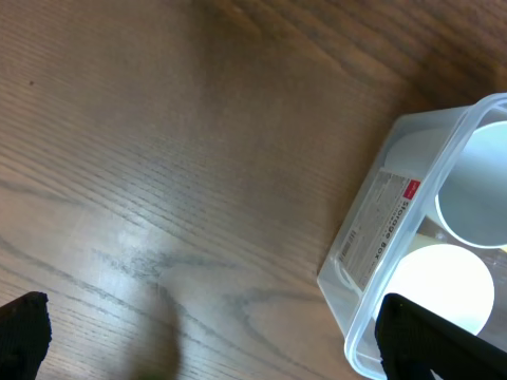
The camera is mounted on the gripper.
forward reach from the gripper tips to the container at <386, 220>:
12.0 cm
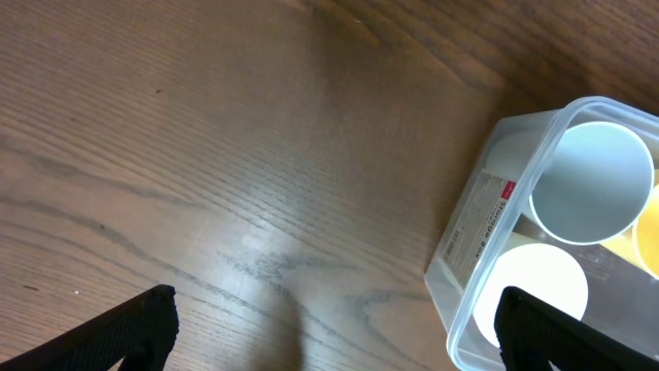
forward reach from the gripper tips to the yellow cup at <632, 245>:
10.5 cm
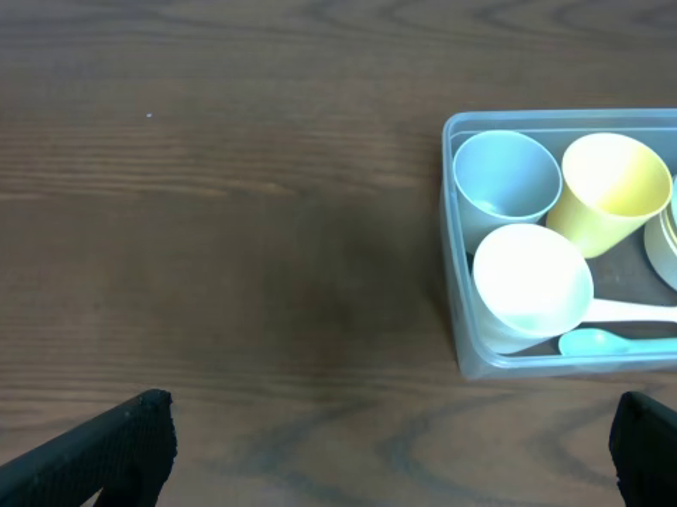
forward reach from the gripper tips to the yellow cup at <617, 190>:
26.6 cm
